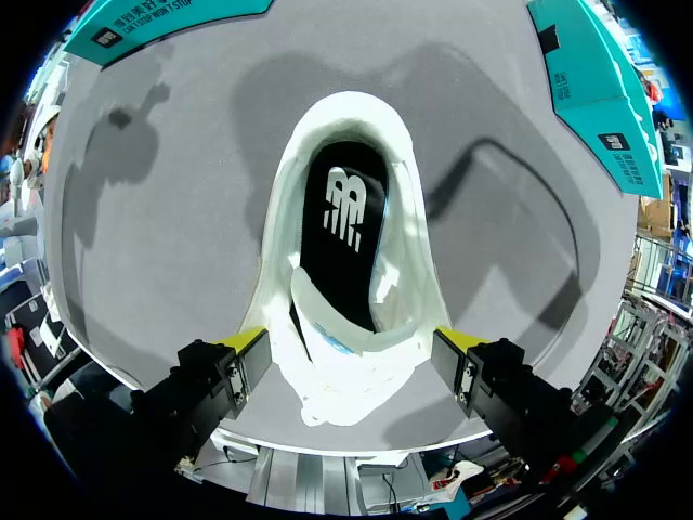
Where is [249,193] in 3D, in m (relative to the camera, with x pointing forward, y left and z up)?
(0.191, 0.091, 0.052)

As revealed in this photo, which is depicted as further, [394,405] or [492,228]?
[394,405]

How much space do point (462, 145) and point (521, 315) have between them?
0.789 ft

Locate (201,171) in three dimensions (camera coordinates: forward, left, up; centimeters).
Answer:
(18.2, 14.4, 7.7)

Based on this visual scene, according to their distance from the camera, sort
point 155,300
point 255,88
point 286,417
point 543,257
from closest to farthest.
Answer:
point 255,88 < point 155,300 < point 543,257 < point 286,417

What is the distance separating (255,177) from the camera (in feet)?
0.618

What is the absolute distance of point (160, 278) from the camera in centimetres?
20.2

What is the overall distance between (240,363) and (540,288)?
1.169 feet

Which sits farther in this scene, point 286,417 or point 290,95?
point 286,417

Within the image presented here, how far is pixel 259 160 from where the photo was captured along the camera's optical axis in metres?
0.186

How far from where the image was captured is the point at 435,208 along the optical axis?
20.6 centimetres

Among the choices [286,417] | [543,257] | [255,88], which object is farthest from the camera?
[286,417]

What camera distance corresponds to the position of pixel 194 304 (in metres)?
0.212

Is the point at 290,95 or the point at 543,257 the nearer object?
the point at 290,95

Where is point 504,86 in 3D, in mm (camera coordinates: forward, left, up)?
(176, -188, 199)

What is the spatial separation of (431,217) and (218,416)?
0.216 meters

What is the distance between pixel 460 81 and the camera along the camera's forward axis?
0.577ft

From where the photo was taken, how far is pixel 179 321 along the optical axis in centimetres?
21.5

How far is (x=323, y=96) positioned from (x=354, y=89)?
0.099 ft

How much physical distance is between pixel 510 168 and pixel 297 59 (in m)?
0.254

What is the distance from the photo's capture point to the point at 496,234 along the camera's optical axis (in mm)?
216

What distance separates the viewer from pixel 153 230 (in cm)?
18.9

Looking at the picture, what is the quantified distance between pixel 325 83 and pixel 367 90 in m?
0.040
